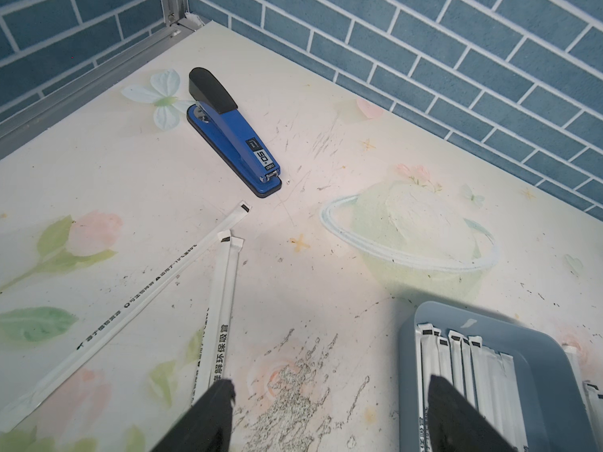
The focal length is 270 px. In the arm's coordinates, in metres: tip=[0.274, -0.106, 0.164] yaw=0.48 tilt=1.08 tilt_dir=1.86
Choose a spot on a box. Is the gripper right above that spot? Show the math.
Box: at (406, 346)
Where the gripper would land: (265, 401)
Gap right in the image ≈ 0.128 m
Gap up in the image ≈ 0.043 m
Image right, in the arm's axes = (cos(yaw), sin(yaw)) = (cos(0.48), sin(0.48)) = (0.887, 0.462)
Image up, in the arm's axes = (-sin(yaw), cos(yaw)) = (-0.462, 0.887)
Move = gap right × image right + gap up × image up = 0.128 × (0.887, 0.462) + 0.043 × (-0.462, 0.887) = (0.094, 0.097) m
New position = tip + move = (0.274, -0.106) + (0.094, 0.097) = (0.368, -0.009) m
Distance to move = √(0.094² + 0.097²) = 0.135 m
Lined up (within 0.02 m)? 0.135 ≥ 0.02, so no
